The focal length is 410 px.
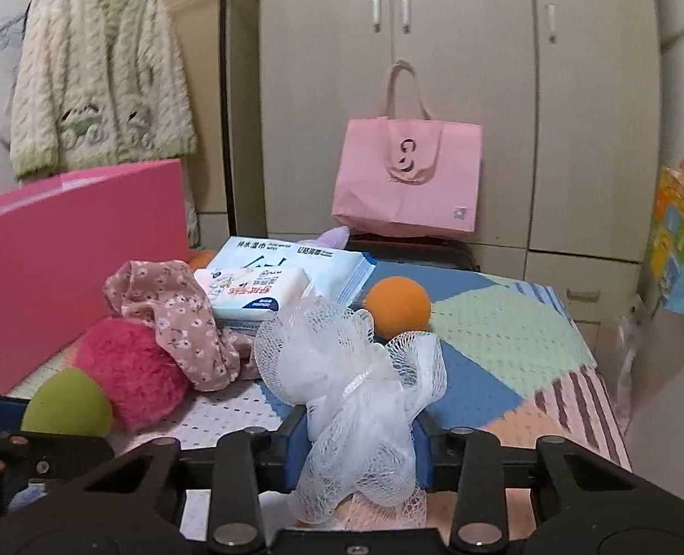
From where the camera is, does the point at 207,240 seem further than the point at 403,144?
Yes

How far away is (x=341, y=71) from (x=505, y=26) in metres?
0.42

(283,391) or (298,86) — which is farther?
(298,86)

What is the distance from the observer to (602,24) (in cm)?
72.8

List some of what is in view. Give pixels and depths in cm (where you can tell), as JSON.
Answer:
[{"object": "green sponge", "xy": [65, 408], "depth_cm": 14.3}, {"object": "white mesh bath pouf", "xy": [347, 358]}]

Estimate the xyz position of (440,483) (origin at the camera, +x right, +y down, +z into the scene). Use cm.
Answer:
(2.4, 5.0, 9.1)

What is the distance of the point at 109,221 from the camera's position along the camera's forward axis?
0.30m

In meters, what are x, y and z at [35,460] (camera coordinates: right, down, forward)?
(-0.107, 0.059, 0.103)

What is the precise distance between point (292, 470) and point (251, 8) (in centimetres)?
144.8

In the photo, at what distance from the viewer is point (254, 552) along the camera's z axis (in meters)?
0.05

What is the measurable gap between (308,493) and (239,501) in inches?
2.70

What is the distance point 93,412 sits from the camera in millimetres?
153

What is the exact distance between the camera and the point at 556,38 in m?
0.78

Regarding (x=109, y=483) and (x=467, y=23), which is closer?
(x=109, y=483)

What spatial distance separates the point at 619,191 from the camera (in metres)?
0.86

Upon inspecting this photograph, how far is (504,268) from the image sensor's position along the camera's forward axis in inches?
39.66

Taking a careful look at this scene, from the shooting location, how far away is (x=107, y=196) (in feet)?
0.96

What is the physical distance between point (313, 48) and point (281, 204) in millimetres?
428
